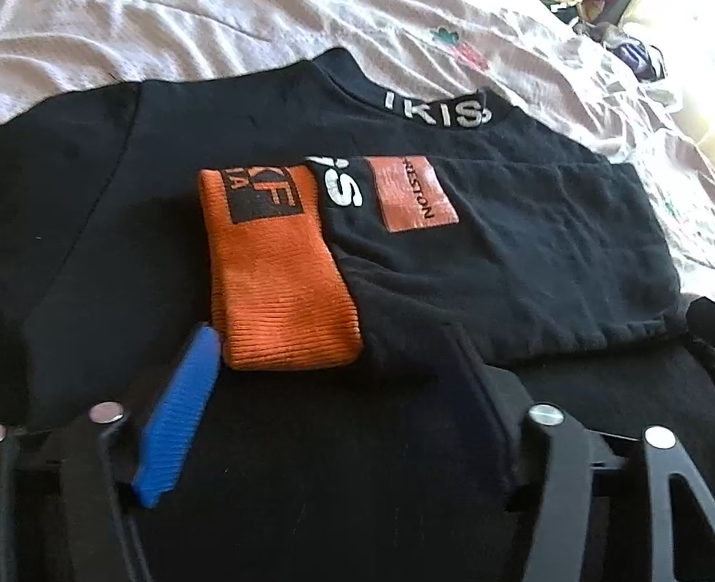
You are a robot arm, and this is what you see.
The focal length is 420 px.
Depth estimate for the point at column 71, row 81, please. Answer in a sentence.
The picture puts the point at column 71, row 81 at a depth of 178 mm.
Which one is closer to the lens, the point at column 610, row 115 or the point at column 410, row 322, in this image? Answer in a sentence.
Between the point at column 610, row 115 and the point at column 410, row 322, the one that comes first in depth is the point at column 410, row 322.
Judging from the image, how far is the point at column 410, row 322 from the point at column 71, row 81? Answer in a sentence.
The vector from the point at column 410, row 322 to the point at column 71, row 81 has a length of 225 mm.
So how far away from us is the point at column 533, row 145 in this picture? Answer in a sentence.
Relative to the camera, the point at column 533, row 145 sits at a depth of 282 mm.
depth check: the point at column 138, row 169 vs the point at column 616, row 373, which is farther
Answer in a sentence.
When the point at column 138, row 169 and the point at column 616, row 373 are compared by camera distance, the farther is the point at column 616, row 373.
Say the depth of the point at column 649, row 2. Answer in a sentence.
The point at column 649, row 2 sits 1154 mm from the camera.
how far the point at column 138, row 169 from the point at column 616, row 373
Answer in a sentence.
The distance of the point at column 138, row 169 from the point at column 616, row 373 is about 258 mm.
